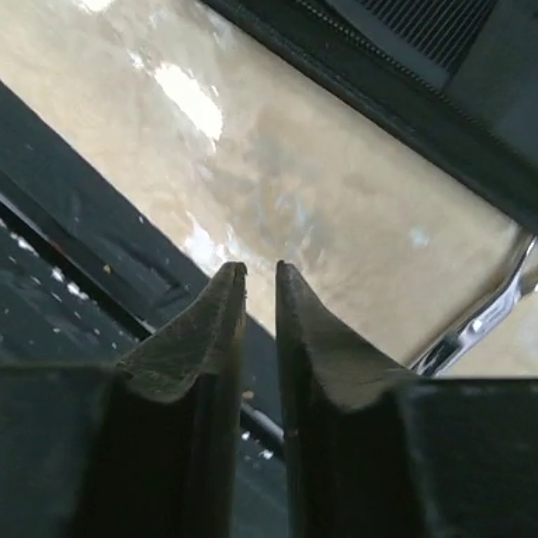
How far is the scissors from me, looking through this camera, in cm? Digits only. 21.9
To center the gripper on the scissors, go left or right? right
